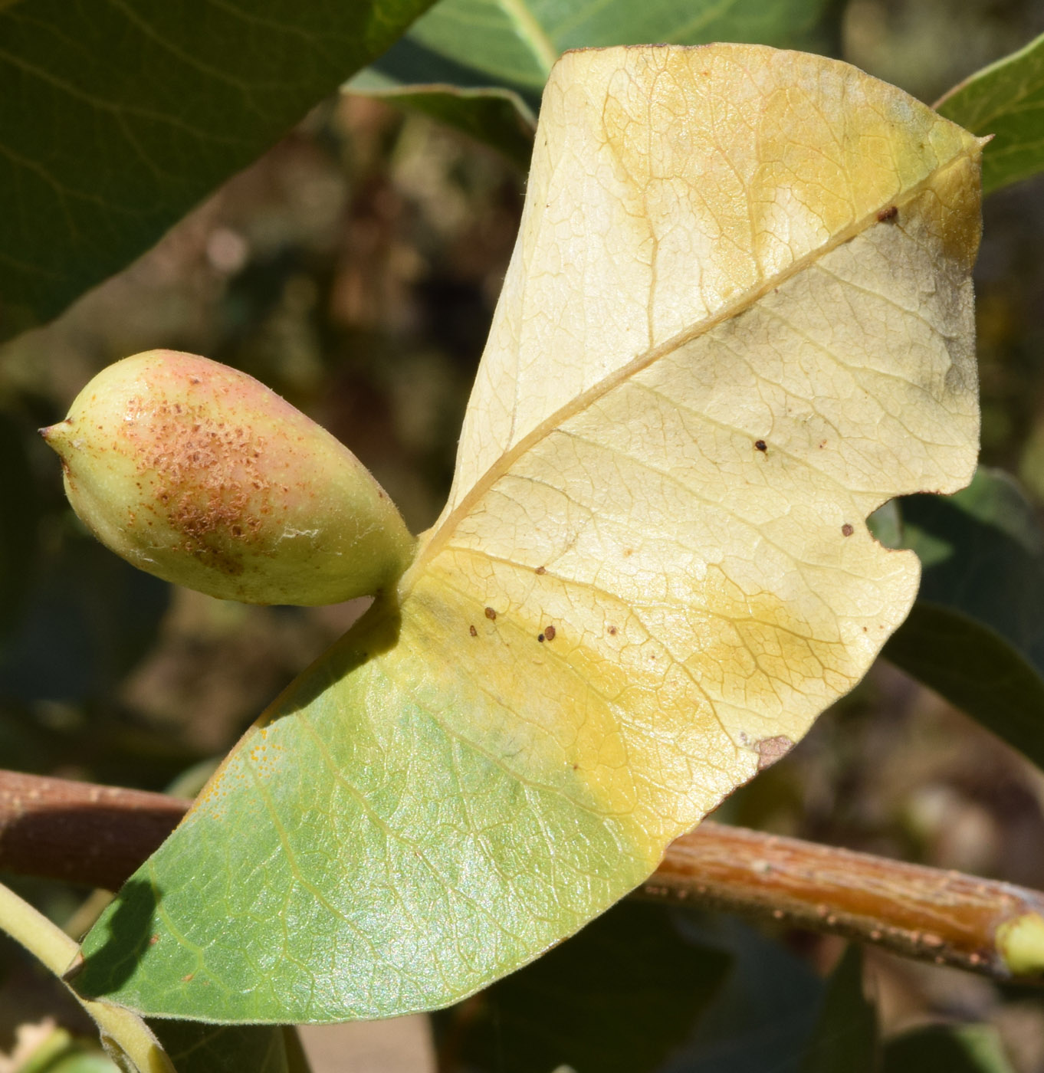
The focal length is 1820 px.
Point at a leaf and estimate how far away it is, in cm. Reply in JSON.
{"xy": [604, 549], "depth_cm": 11.8}
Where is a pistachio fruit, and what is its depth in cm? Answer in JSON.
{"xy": [224, 485], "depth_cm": 11.5}
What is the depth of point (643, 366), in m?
0.116
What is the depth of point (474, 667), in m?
0.120
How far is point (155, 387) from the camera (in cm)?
11.4
